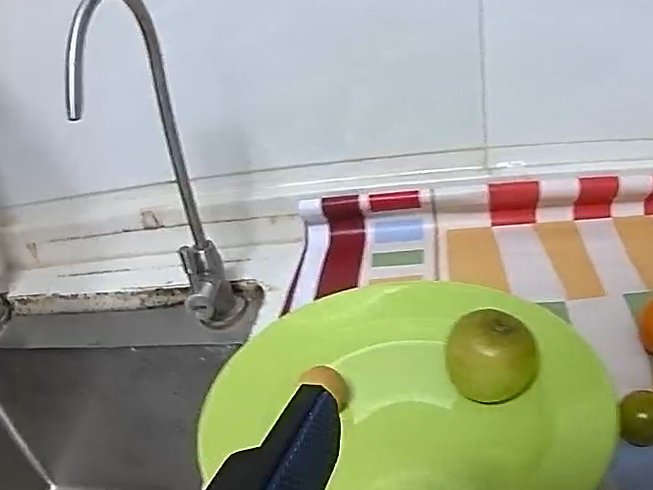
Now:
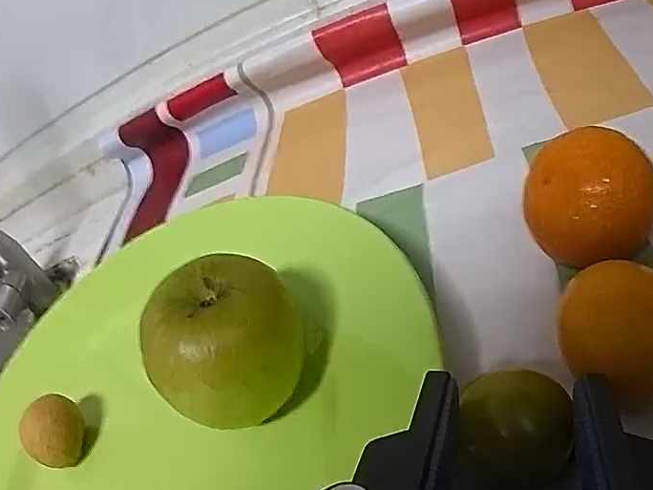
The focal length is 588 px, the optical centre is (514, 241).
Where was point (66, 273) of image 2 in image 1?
[246, 290]
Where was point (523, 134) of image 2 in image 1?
[622, 286]
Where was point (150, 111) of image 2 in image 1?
[351, 197]
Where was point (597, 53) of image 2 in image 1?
out of view
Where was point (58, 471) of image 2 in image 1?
hidden
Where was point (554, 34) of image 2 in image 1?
[632, 228]
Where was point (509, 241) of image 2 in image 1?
[621, 339]
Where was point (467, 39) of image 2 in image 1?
[577, 217]
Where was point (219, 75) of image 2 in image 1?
[414, 192]
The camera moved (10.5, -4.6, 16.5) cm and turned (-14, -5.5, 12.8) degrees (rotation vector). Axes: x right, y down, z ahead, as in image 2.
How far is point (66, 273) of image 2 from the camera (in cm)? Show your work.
In image 1: (246, 290)
Lens distortion: too large to triangulate
Depth ≈ 27.7 cm
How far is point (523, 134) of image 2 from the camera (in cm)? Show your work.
In image 1: (622, 286)
Lens distortion: small
With the camera's turn undone = (622, 286) rotated by (14, 5.5, -12.8) degrees = (675, 109)
Shift in x = 675 - 523 = 152 px
Pixels from centre = 675 - 514 = 161 px
Depth = (focal length × move right - pixels from centre × move ahead) / shift = (588 × 10.5 - 161 × 16.5) / 152 = (6174 - 2656.5) / 152 = 3517.5 / 152 = 23.1 cm
